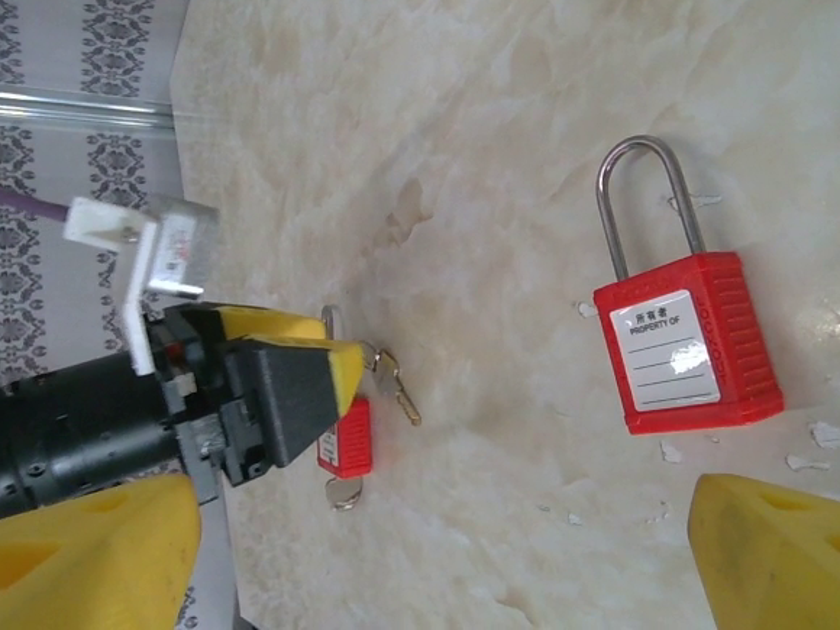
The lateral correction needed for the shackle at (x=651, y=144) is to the right.
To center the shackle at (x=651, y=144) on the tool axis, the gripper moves 6 cm to the right and 4 cm up.
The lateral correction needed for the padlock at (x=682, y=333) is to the right.
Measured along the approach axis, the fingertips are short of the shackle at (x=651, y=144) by 10 cm.
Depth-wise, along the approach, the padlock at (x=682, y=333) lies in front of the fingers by 6 cm.
